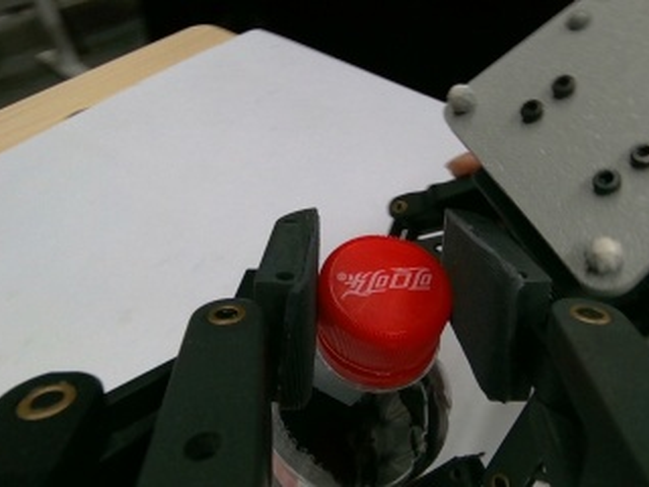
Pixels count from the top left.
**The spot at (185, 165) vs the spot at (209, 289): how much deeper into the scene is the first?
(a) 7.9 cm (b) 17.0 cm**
(a)

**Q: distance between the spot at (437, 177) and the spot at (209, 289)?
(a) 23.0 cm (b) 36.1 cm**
(a)

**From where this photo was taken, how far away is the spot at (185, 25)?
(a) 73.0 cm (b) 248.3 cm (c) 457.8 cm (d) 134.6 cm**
(d)

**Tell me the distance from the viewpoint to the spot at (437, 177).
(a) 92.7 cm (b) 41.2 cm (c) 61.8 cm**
(b)

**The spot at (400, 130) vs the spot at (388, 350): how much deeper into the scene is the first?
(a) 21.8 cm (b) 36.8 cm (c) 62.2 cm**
(b)

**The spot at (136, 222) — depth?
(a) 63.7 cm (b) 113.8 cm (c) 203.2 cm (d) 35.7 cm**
(d)

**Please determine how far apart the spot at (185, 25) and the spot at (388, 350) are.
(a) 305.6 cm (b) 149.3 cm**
(b)

